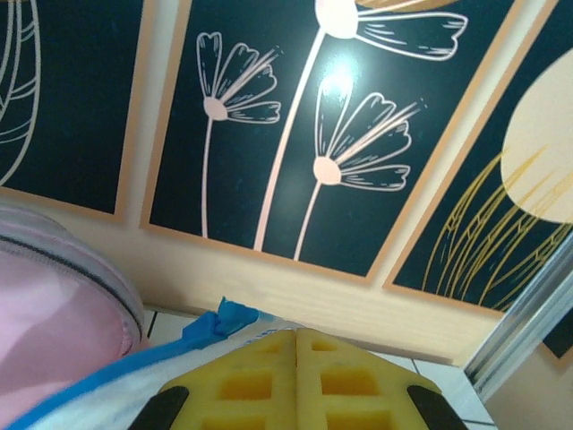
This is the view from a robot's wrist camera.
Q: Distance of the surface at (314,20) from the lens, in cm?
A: about 35.7 cm
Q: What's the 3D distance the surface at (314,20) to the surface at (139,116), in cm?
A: about 21.3 cm
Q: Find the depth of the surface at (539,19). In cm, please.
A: about 36.5 cm
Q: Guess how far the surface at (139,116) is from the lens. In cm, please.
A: about 38.8 cm
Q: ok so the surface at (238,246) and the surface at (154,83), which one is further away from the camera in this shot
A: the surface at (238,246)
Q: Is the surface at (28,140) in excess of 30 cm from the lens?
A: yes
